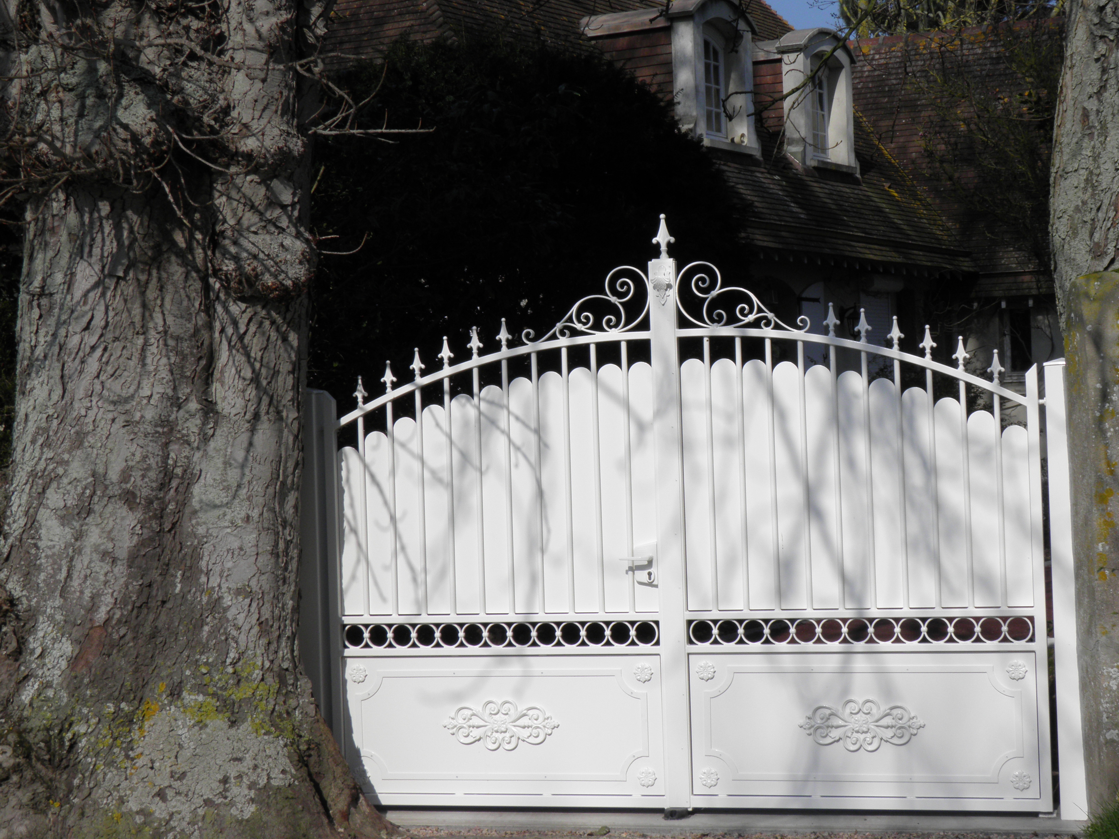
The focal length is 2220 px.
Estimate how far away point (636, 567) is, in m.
8.90
